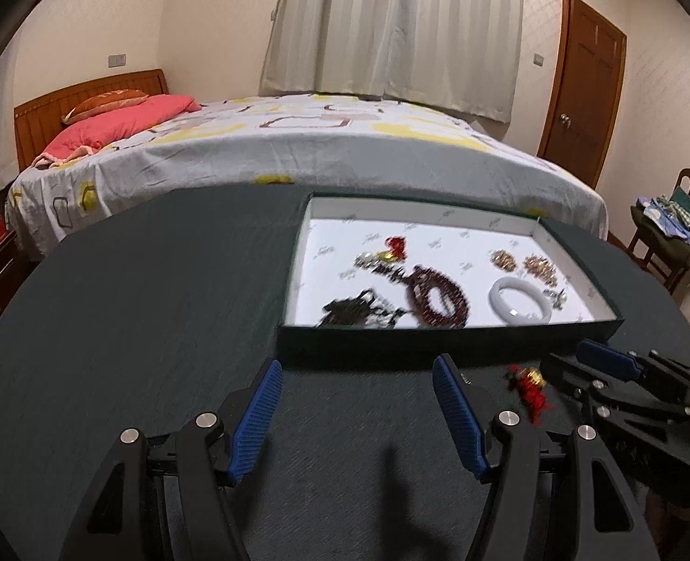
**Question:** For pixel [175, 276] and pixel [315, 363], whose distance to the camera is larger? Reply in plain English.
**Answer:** Pixel [175, 276] lies farther out.

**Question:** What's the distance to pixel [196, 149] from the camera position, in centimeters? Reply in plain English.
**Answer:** 49.9 cm.

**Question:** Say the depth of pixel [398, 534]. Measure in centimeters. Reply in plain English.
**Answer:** 10.3 cm from the camera.

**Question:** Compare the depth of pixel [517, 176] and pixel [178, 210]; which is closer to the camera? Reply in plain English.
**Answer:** That would be pixel [178, 210].

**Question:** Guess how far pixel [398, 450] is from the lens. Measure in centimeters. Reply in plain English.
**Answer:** About 14.3 cm.

